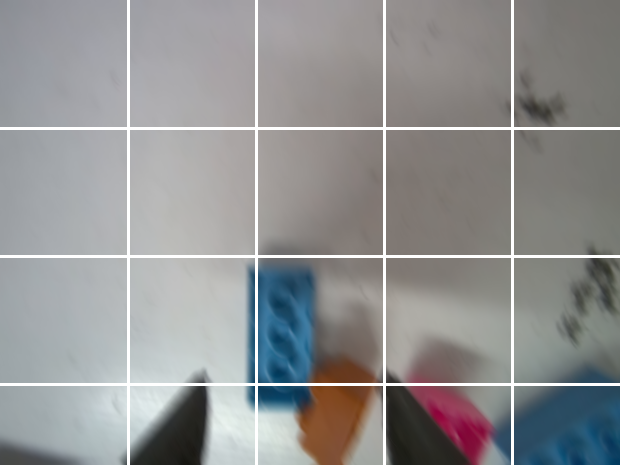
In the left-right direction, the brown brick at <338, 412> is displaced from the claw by 1.9cm right.
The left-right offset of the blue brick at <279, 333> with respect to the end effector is 0.7cm left.
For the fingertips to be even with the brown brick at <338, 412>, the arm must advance 0.9cm.
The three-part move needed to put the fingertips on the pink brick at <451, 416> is 7.2cm right, 3.8cm down and 1.4cm forward.
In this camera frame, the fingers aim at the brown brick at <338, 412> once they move down.
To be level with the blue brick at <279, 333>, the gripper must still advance 3.6cm.
